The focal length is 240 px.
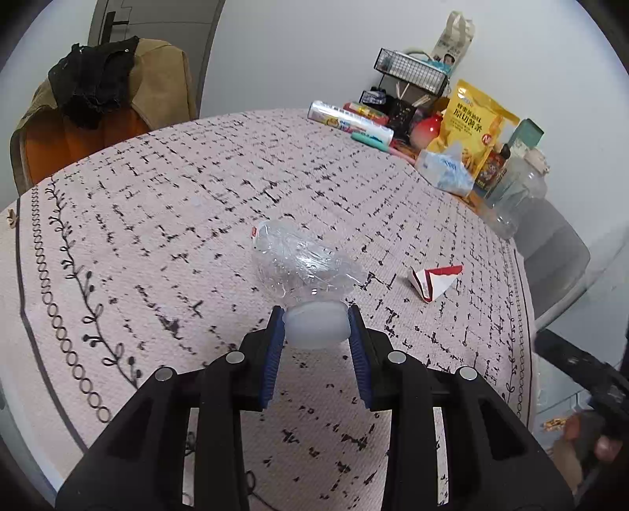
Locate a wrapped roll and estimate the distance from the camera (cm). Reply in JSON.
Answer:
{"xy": [350, 120], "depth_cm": 48.5}

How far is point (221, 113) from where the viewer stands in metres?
1.34

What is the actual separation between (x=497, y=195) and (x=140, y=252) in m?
0.62

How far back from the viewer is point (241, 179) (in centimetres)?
25.5

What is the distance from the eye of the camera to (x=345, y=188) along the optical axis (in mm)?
316

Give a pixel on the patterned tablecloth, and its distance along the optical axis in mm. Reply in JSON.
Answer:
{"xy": [157, 220], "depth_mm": 181}

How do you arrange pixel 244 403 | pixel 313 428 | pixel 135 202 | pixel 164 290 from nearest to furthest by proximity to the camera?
pixel 244 403
pixel 313 428
pixel 164 290
pixel 135 202

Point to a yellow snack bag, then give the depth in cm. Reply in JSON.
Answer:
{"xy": [471, 130], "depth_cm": 50.6}

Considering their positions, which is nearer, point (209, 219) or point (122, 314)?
point (122, 314)

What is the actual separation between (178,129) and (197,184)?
177 millimetres

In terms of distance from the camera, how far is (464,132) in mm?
517

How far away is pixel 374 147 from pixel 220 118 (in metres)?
0.33

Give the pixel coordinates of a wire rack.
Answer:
(412, 71)

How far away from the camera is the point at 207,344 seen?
0.432 ft

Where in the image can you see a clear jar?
(514,196)

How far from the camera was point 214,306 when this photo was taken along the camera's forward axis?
0.495 feet

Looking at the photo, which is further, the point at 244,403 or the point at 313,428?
the point at 313,428

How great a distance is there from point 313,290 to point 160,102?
0.55m

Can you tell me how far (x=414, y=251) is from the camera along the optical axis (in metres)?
0.27

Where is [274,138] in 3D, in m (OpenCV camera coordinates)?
(-0.067, -0.190, 0.369)

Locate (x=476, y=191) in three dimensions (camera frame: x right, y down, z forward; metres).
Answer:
(0.514, -0.192, 0.624)

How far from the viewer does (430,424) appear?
0.04 meters

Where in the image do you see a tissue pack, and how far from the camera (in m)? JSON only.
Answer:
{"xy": [443, 168], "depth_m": 0.426}
